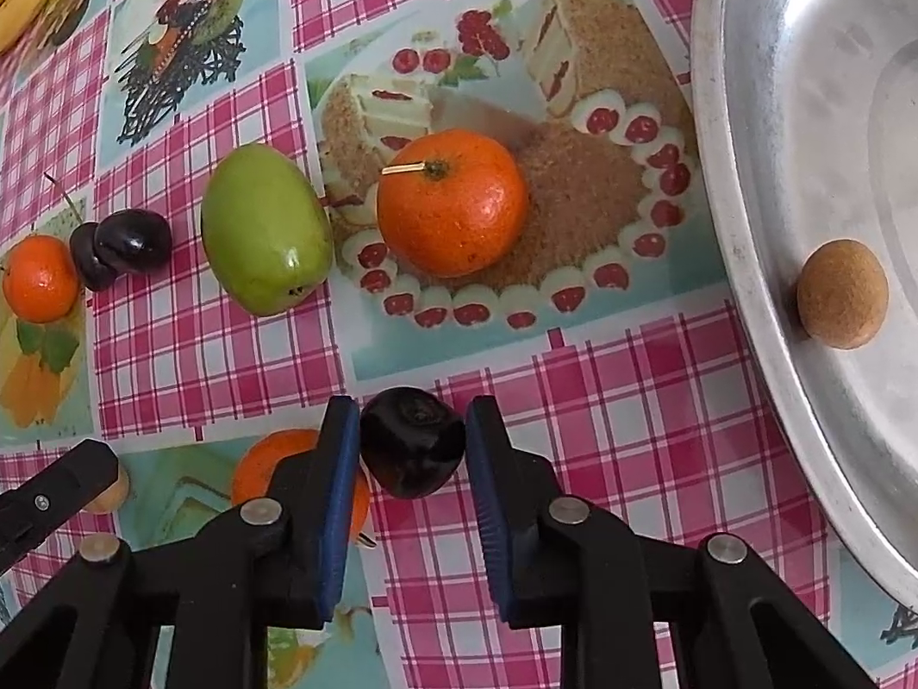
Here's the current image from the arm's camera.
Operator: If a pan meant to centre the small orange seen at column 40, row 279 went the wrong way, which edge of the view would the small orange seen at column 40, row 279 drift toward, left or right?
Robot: left
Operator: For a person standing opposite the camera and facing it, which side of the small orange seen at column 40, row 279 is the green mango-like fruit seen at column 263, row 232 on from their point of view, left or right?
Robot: left
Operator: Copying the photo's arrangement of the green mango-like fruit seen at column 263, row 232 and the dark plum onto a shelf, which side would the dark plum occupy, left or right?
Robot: right
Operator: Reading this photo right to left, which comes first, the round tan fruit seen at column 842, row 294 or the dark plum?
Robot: the round tan fruit
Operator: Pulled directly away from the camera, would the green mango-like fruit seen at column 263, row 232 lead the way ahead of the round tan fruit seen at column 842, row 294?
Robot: yes
